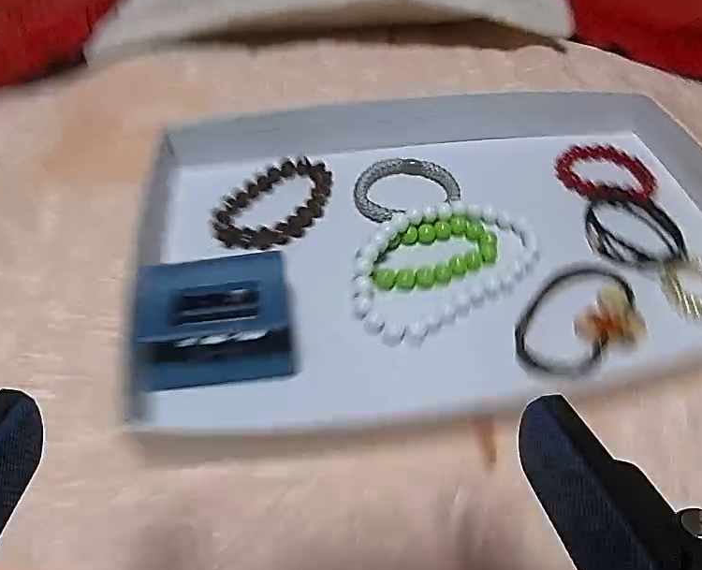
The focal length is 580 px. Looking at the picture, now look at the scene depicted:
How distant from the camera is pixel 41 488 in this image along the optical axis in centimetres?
17.8

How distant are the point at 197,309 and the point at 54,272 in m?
0.10

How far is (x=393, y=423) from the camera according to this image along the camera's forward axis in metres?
0.18

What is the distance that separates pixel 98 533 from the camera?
0.552ft

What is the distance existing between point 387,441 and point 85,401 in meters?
0.12

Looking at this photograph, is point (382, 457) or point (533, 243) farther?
point (533, 243)

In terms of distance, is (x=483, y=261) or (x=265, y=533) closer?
(x=265, y=533)

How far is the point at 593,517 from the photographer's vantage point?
0.273 feet

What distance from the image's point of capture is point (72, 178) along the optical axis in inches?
11.92

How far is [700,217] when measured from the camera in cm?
28.0

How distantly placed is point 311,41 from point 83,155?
0.21m

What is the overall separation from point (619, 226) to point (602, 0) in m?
0.28

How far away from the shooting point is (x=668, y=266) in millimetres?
254

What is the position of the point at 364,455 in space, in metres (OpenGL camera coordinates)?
(0.006, -0.059, -0.194)

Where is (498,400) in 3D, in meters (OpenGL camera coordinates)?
(0.049, -0.038, -0.183)

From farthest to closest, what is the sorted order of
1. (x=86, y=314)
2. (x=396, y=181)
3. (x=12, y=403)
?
(x=396, y=181), (x=86, y=314), (x=12, y=403)

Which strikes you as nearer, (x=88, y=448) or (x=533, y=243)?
(x=88, y=448)

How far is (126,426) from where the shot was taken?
0.555 ft

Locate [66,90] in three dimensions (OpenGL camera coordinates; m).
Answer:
(-0.207, 0.143, -0.371)

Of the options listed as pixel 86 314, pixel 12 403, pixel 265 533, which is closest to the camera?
pixel 12 403

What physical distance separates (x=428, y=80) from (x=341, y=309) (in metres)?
0.21

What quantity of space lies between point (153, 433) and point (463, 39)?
0.39 metres

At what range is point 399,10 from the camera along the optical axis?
15.72 inches
